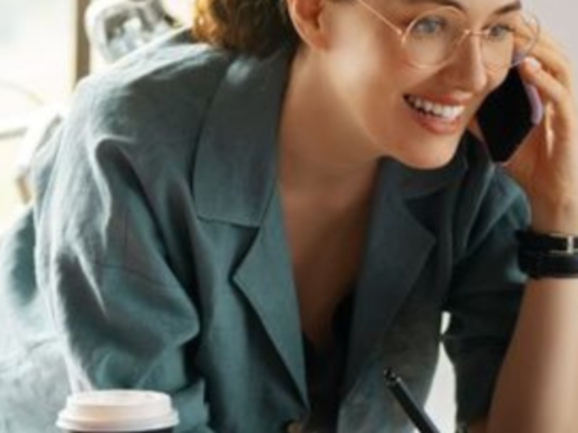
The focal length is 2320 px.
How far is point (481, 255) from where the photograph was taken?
7.51ft

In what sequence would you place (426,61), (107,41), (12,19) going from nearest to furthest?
1. (426,61)
2. (107,41)
3. (12,19)

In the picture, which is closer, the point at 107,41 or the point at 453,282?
the point at 453,282

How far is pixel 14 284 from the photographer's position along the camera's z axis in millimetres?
2395

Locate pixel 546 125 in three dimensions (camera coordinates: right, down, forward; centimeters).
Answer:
(25, -9, 222)

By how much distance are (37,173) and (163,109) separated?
0.21m

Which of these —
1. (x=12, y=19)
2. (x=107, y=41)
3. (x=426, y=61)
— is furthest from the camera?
(x=12, y=19)

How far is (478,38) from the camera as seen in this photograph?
2019 millimetres

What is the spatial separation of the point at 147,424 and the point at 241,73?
0.51m

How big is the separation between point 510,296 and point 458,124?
0.93 ft

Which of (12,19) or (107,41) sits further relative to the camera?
(12,19)

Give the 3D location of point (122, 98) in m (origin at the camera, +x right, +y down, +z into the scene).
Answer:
(-0.15, -0.11, 2.14)

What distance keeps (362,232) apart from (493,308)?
15cm

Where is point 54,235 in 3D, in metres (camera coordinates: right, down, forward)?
(-0.21, 0.02, 2.10)

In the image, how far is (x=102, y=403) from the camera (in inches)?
70.3

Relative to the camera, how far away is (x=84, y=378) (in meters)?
1.99

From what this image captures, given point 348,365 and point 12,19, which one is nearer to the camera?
point 348,365

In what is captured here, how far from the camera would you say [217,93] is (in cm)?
218

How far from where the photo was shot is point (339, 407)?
2.30 meters

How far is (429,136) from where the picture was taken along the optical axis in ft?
6.71

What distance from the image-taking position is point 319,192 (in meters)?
2.24

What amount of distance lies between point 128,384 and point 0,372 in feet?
1.41

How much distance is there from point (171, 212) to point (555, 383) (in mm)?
409
